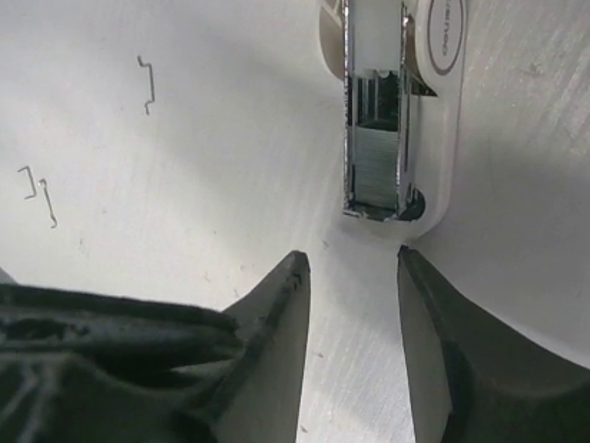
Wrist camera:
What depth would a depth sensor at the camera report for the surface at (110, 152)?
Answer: 21.2 centimeters
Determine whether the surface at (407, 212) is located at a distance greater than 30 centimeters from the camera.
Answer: No
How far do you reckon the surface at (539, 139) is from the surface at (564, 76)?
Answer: 1.5 centimeters
